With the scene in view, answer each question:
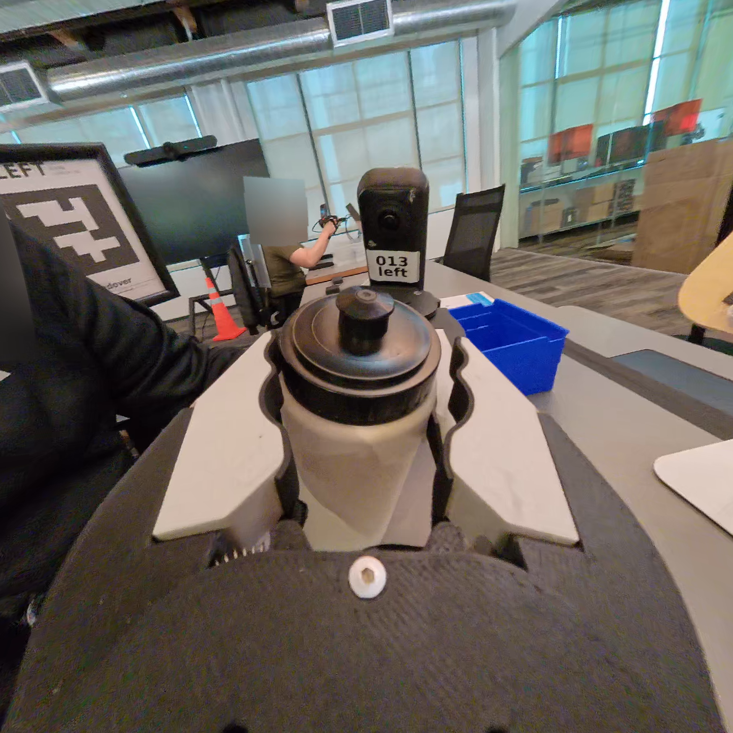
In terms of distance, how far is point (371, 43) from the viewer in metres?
3.508

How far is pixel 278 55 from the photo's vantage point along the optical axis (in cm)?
348.0

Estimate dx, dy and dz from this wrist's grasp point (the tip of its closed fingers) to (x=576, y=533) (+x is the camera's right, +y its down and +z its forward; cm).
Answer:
(4.0, 4.8, -9.3)

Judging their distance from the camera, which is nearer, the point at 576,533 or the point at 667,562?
the point at 576,533

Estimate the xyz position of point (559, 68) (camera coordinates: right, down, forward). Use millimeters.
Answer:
(2595, -4020, 4143)

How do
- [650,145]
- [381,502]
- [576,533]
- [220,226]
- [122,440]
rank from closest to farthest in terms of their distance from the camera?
[576,533], [381,502], [122,440], [220,226], [650,145]

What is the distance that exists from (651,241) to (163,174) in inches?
187.02

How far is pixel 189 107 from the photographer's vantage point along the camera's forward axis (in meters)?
4.117

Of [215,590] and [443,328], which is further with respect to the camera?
[443,328]

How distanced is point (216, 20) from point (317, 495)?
18.121ft

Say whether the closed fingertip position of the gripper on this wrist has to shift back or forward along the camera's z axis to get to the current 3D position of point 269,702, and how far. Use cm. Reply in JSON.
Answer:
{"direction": "back", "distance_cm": 11.4}

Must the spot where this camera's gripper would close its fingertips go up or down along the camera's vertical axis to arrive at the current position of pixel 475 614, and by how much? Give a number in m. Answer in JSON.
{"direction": "down", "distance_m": 0.052}

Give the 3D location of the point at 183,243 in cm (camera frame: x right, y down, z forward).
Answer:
(-204.8, -137.5, 343.4)

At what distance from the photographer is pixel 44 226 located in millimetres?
559

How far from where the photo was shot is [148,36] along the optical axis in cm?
351.3

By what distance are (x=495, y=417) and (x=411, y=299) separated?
159 millimetres

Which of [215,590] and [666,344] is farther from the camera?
[666,344]

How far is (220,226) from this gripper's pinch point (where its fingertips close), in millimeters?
3958

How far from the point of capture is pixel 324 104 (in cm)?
431.1

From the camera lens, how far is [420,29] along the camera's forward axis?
352.1cm

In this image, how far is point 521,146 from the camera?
4.483 meters

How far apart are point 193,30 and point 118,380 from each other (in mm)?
5130

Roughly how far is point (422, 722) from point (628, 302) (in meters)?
3.080

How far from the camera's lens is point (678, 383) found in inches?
17.56

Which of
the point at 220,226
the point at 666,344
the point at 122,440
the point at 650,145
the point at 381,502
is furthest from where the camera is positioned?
the point at 650,145

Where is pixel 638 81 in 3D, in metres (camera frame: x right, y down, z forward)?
(3.737, -3.916, 4.231)

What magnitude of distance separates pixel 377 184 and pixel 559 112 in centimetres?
605.8
